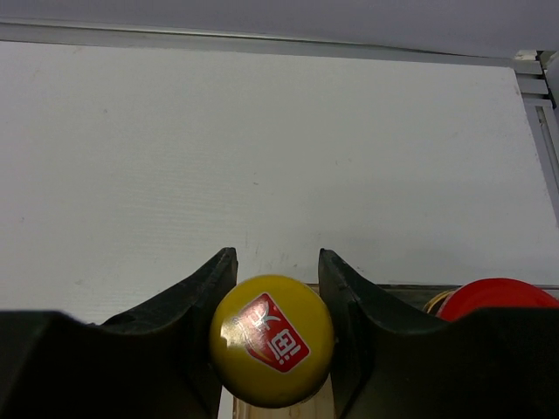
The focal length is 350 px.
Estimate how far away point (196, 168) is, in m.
0.325
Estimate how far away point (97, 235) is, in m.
0.297
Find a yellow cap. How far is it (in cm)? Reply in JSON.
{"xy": [271, 331], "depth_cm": 8.4}
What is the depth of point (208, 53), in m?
0.384
